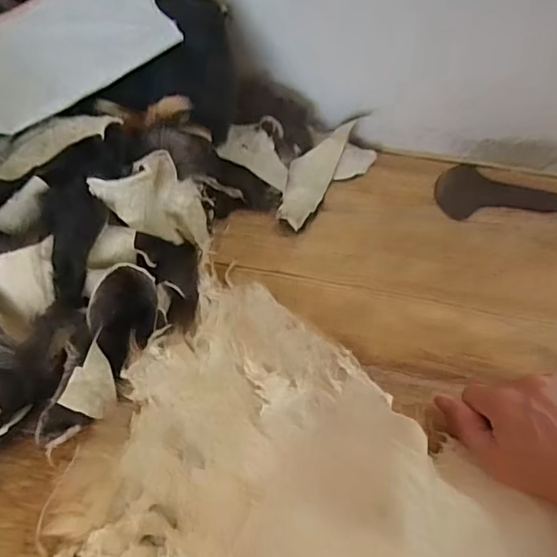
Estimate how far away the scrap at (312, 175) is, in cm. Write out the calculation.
Edge pixels: (351, 120), (295, 231)
True size ≈ 14.9 cm
Size in pixels = √((351 − 295)² + (231 − 120)²) = 124 px
Focal length ≈ 500 px
Depth = focal length × true size / size in pixels = 500 × 14.9 / 124 = 60.1 cm
